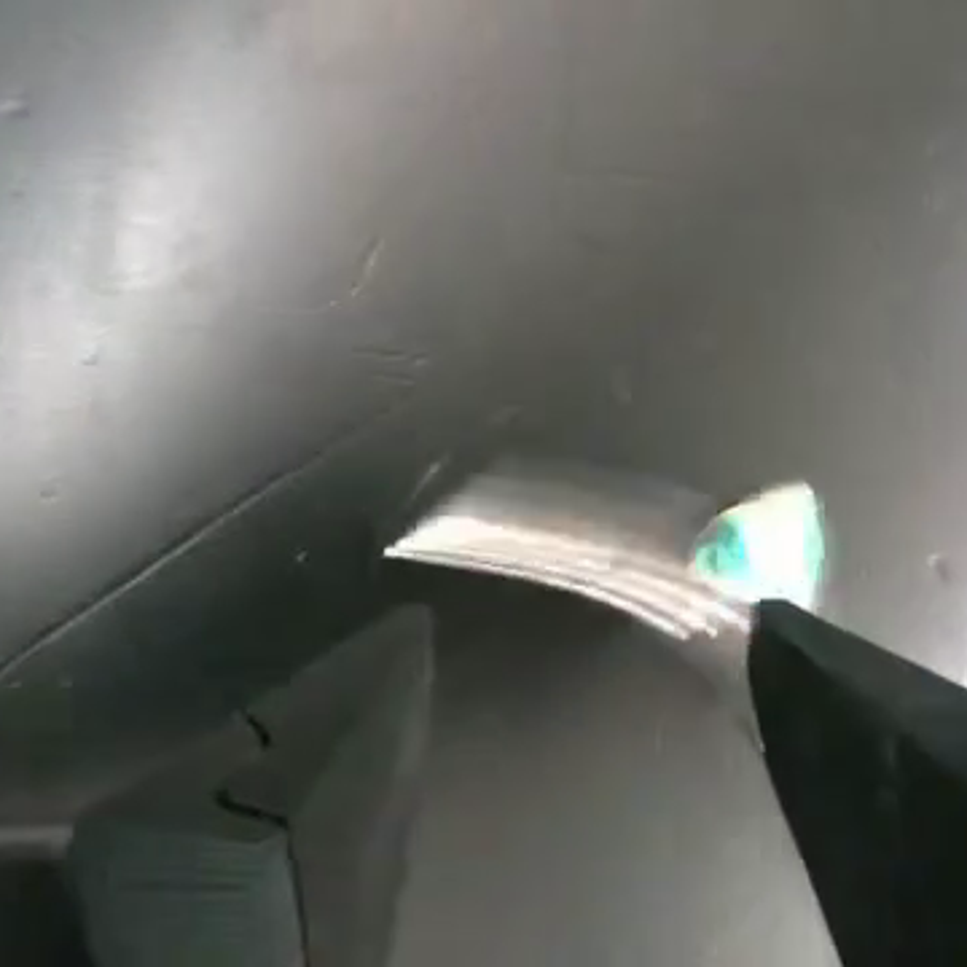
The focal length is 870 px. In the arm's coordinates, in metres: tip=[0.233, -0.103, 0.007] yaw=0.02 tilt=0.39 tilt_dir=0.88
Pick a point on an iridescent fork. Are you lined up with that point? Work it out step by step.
Iridescent fork: at (581, 549)
Going straight down, the gripper lands at: (566, 627)
Error right in the image ≈ 0.002 m
Error up in the image ≈ 0.011 m
Image right, in the arm's axes = (cos(yaw), sin(yaw)) = (cos(0.02), sin(0.02)) = (1.000, 0.020)
Image up, in the arm's axes = (-sin(yaw), cos(yaw)) = (-0.020, 1.000)
Move = error right · image right + error up · image up = 0.002 · (1.000, 0.020) + 0.011 · (-0.020, 1.000) = (0.002, 0.011) m
New position = tip + move = (0.233, -0.103) + (0.002, 0.011) = (0.235, -0.092) m
Length of the move = √(0.002² + 0.011²) = 0.011 m
Lined up (within 0.02 m)? 0.011 < 0.02, so yes
